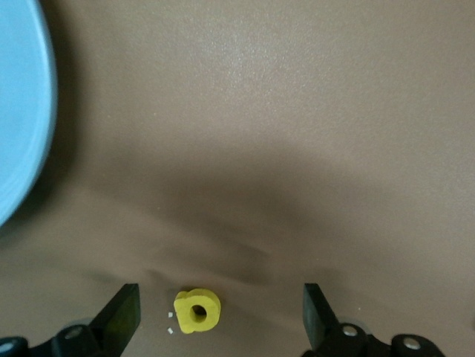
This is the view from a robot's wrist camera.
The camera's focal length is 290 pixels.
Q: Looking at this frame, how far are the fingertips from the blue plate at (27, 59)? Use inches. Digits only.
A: 5.9
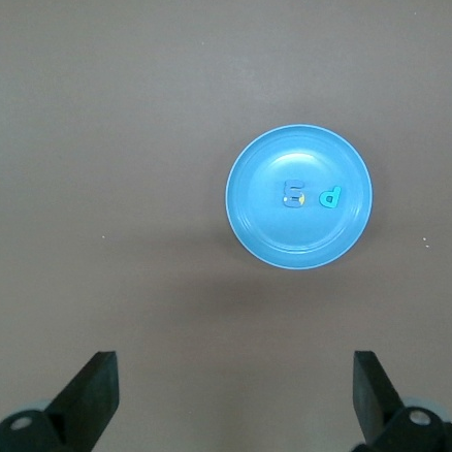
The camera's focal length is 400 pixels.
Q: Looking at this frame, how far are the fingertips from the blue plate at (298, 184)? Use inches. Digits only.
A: 15.9
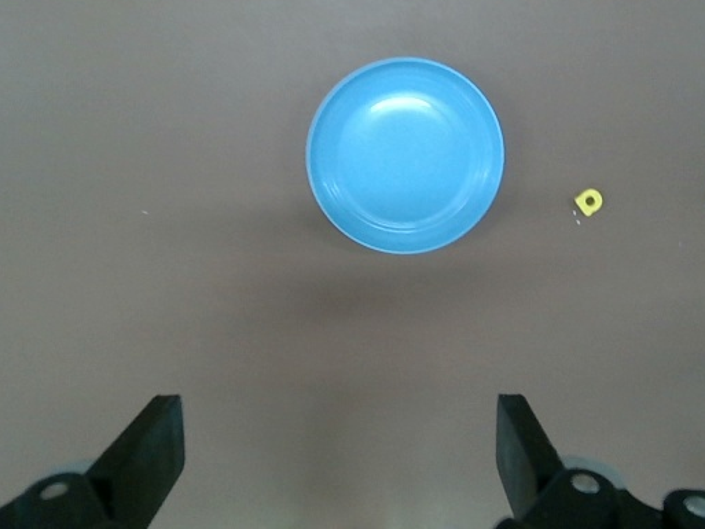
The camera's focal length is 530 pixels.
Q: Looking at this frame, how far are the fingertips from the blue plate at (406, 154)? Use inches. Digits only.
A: 16.0
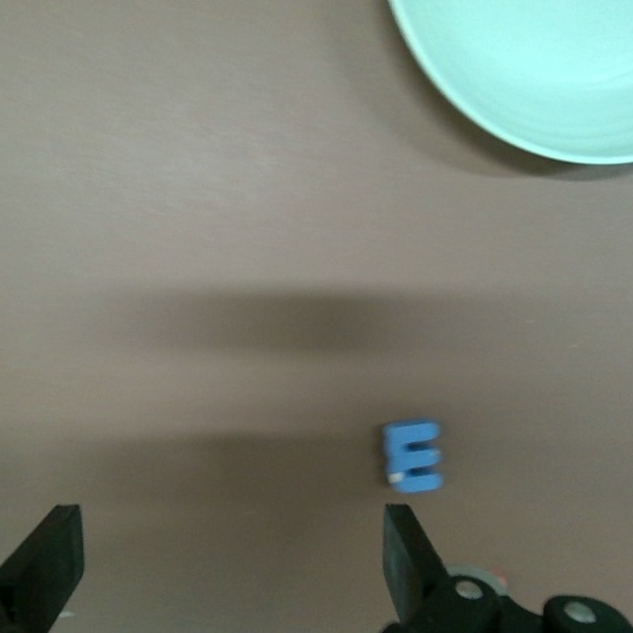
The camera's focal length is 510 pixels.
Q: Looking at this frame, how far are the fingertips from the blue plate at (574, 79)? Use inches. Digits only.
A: 9.3
